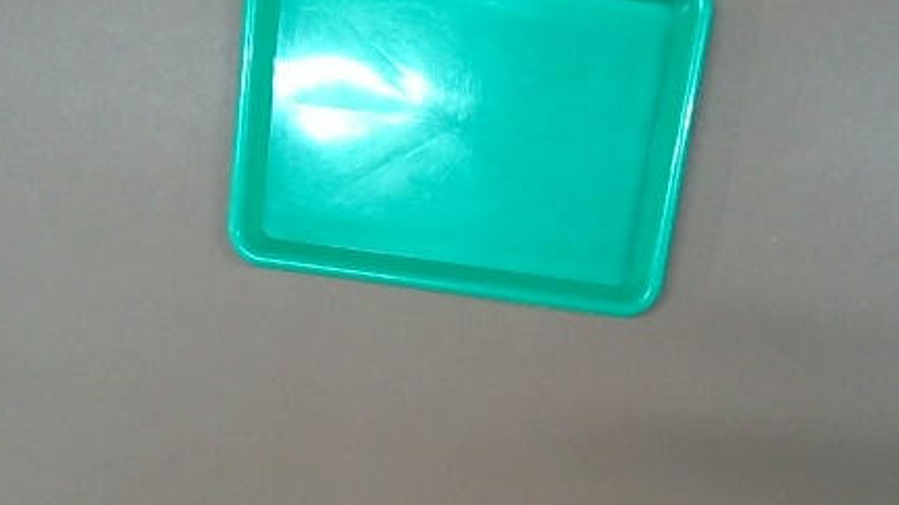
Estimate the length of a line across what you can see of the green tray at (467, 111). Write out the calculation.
Actual size ~ 33.5 cm
Opposite edges: (242, 89), (686, 146)
Apparent size = sqrt((686 - 242)**2 + (146 - 89)**2) = 448 px
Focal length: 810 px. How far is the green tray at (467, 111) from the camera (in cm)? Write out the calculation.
Depth = focal length * actual size / apparent size = 810 * 33.5 / 448 = 60.6 cm
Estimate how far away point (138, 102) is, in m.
0.63
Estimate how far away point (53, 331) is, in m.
0.67
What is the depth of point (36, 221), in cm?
65.5
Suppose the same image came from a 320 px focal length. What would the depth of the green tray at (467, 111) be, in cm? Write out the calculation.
Depth = focal length * actual size / apparent size = 320 * 33.5 / 448 = 23.9 cm
